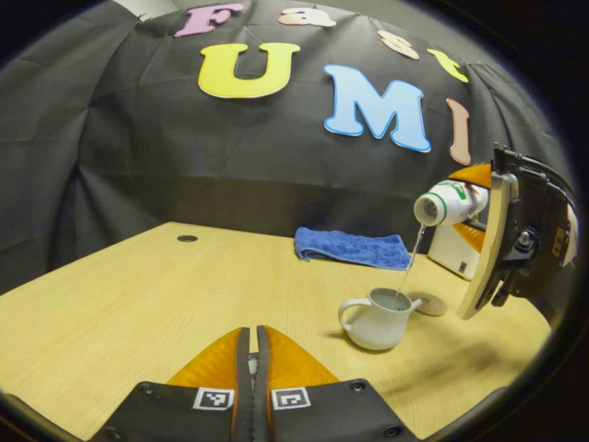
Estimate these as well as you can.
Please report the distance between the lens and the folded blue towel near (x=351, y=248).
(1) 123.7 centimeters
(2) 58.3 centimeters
2
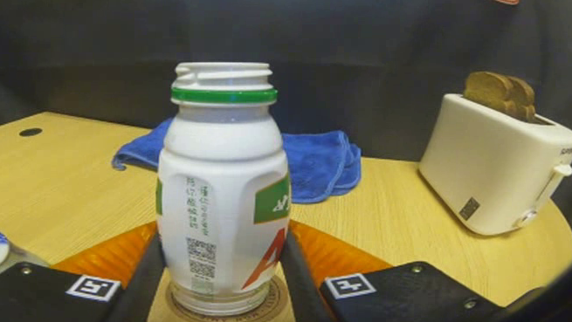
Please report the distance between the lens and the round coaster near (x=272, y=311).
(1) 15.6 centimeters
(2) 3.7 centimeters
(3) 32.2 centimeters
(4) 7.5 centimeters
1
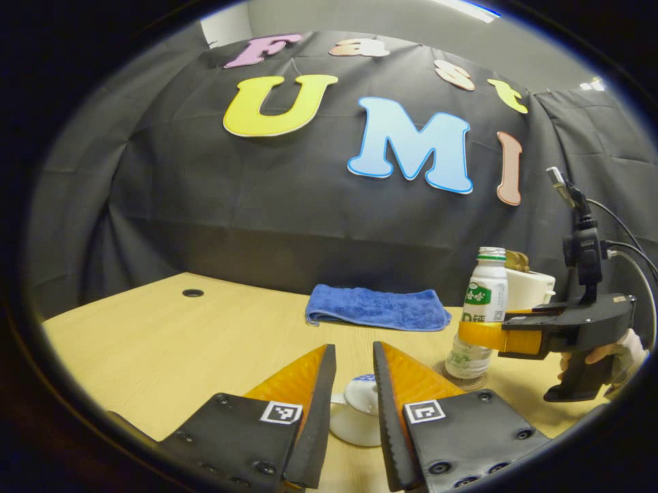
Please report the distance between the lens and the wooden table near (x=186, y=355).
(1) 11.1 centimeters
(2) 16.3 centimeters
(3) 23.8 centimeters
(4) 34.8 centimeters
3
